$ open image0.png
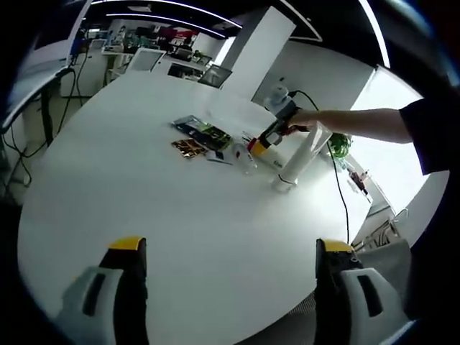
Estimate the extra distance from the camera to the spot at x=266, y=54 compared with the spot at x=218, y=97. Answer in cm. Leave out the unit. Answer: 145.1
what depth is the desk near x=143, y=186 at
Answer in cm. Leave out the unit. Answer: 20.2
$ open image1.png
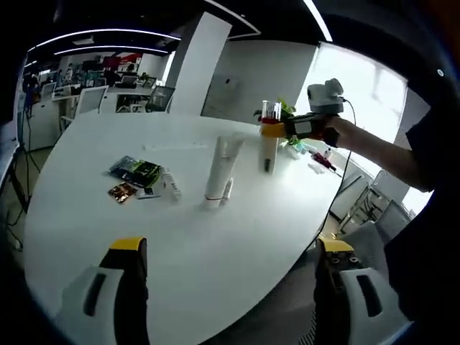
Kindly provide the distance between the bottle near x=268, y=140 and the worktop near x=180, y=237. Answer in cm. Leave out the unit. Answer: 26.6
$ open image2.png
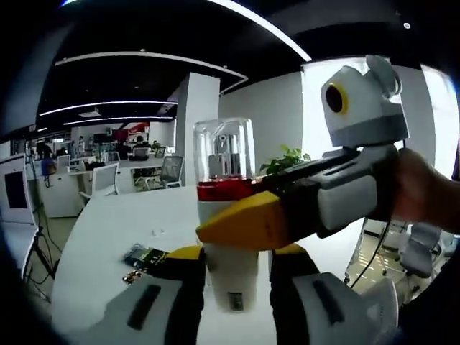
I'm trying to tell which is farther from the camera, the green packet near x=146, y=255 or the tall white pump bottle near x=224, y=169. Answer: green packet
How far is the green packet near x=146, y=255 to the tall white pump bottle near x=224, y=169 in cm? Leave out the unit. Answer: 49.8
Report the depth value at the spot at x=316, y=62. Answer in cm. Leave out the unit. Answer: 185.0
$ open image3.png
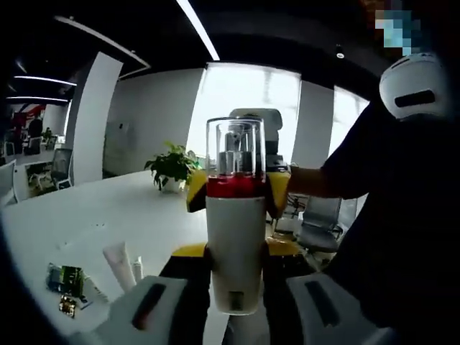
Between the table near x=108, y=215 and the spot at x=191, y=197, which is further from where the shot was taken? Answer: table near x=108, y=215
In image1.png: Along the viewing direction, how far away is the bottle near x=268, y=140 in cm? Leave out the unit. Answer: 29.9
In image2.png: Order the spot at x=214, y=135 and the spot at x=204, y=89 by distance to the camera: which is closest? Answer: spot at x=214, y=135
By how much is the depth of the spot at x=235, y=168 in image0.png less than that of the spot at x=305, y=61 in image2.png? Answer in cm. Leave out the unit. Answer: 167.8
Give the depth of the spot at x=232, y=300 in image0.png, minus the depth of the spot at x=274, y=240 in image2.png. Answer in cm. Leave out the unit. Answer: 7.4
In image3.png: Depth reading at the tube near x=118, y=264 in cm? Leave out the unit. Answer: 19.8
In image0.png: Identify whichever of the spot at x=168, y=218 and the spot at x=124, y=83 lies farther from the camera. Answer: spot at x=124, y=83
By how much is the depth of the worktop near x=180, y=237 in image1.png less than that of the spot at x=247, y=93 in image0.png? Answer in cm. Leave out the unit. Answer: 255.2
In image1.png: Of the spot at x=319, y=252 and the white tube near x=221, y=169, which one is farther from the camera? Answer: white tube near x=221, y=169
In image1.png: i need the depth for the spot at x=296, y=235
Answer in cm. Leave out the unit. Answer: 37.3
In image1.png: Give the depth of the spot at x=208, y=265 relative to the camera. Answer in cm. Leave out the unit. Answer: 23.9
